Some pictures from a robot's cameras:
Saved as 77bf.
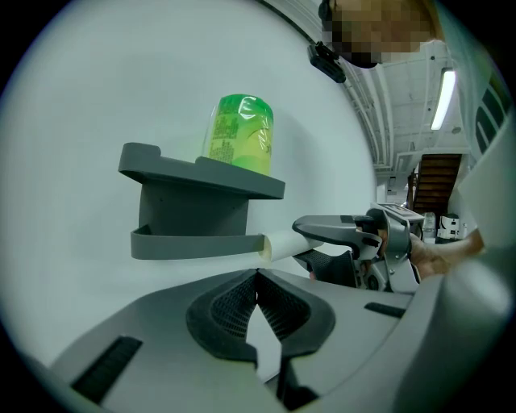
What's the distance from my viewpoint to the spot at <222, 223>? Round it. Somewhere near 20 centimetres.
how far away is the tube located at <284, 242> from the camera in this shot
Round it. Approximately 14 centimetres.
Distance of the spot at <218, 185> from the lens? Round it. The spot at <218, 185> sits about 10 centimetres away.
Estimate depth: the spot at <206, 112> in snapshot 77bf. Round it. It's about 17 centimetres away.
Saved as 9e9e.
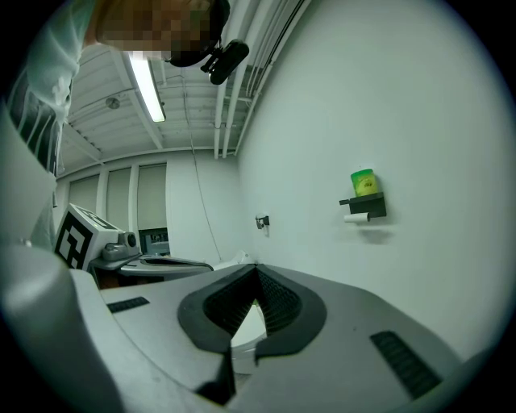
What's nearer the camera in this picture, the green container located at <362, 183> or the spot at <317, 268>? That would be the green container located at <362, 183>.
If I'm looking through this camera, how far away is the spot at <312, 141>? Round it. The camera is 69 centimetres from the spot at <312, 141>.
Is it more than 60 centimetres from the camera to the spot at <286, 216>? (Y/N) Y
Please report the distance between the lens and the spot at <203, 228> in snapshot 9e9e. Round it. Roughly 227 centimetres.
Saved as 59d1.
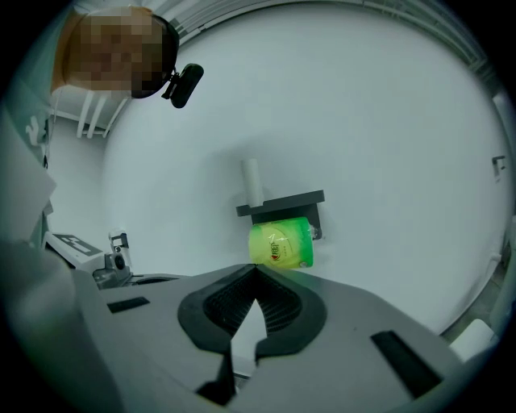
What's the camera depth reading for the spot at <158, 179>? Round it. I'd estimate 40 centimetres.
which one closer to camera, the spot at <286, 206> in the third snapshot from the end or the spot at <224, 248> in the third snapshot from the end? Closer: the spot at <224, 248> in the third snapshot from the end
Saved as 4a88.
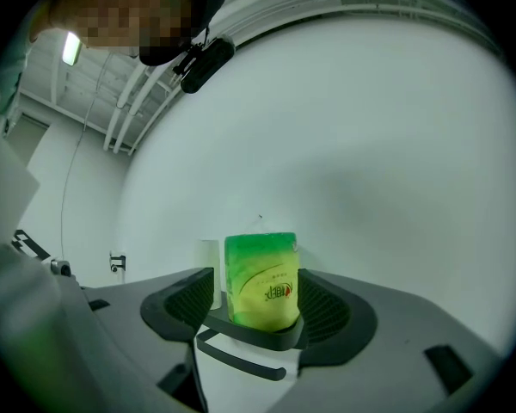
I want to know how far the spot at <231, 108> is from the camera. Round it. The depth is 37 centimetres.
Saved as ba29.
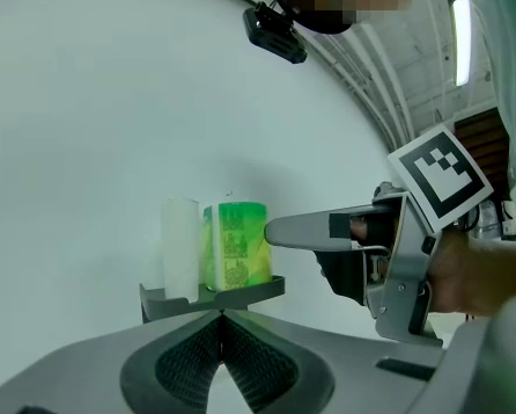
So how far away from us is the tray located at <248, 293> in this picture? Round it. 17 centimetres from the camera.
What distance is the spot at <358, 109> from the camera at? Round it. About 144 centimetres.
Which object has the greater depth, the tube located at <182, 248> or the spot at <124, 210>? I'd go with the spot at <124, 210>.
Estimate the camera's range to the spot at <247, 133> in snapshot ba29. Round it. About 37 centimetres from the camera.
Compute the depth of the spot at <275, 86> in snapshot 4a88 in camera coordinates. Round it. Estimated at 29 centimetres.
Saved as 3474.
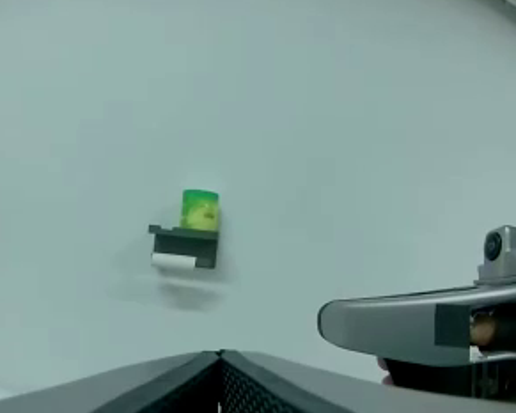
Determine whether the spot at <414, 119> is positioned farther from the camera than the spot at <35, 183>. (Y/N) Y
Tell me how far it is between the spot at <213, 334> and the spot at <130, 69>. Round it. Approximately 83 centimetres.
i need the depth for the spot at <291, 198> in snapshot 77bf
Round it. I'd estimate 30 centimetres.
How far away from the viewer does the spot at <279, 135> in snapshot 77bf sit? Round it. It's 27 centimetres away.
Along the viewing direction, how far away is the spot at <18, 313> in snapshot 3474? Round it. It's about 58 centimetres away.
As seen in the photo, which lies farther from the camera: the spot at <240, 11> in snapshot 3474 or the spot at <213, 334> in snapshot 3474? The spot at <240, 11> in snapshot 3474 is further away.
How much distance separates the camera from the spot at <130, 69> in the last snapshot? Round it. Estimated at 73 centimetres.
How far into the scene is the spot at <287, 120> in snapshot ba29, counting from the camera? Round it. Close to 51 centimetres.
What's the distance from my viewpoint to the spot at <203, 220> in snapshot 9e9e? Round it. I'd say 230 centimetres.
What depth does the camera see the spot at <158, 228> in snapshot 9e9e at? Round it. Depth: 226 centimetres.
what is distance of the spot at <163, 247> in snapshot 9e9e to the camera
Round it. It's roughly 236 centimetres from the lens.
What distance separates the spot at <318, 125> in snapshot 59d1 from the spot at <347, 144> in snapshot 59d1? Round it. Close to 9 centimetres.
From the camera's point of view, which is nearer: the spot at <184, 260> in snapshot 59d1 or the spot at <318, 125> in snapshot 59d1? The spot at <318, 125> in snapshot 59d1 is closer.
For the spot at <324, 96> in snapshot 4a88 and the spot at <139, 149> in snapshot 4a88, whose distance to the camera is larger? The spot at <139, 149> in snapshot 4a88.
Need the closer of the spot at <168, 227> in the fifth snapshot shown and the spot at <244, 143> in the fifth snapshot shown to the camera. The spot at <168, 227> in the fifth snapshot shown is in front.
